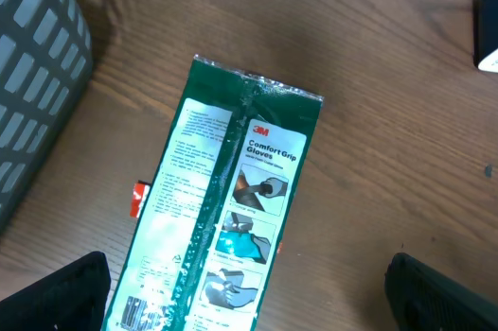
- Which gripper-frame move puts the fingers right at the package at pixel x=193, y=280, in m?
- 0.048 m left, 0.152 m down and 0.136 m forward in the gripper frame.
